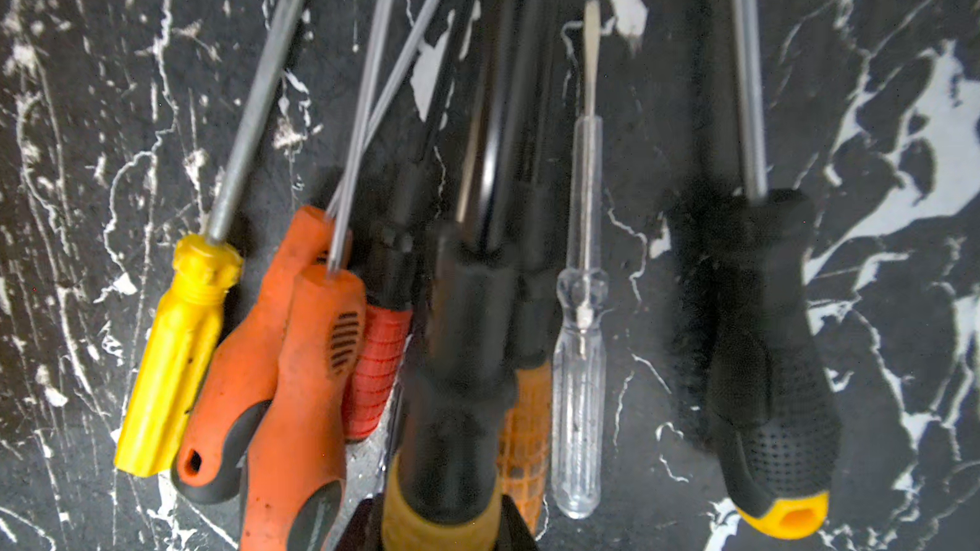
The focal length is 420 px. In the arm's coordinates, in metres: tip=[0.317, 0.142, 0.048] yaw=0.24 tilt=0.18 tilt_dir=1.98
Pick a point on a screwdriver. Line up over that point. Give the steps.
Screwdriver: at (576, 446)
Where the gripper would land: (441, 517)
Gap right in the image ≈ 0.037 m
Gap up in the image ≈ 0.001 m
Image right, in the arm's axes = (cos(yaw), sin(yaw)) = (cos(0.24), sin(0.24)) = (0.971, 0.238)
Image up, in the arm's axes = (-sin(yaw), cos(yaw)) = (-0.238, 0.971)
Move = gap right × image right + gap up × image up = 0.037 × (0.971, 0.238) + 0.001 × (-0.238, 0.971) = (0.036, 0.010) m
Target = tip + move = (0.317, 0.142) + (0.036, 0.010) = (0.353, 0.152) m
Length of the move = √(0.036² + 0.010²) = 0.037 m
Lined up to begin with (within 0.02 m)? 0.037 ≥ 0.02, so no
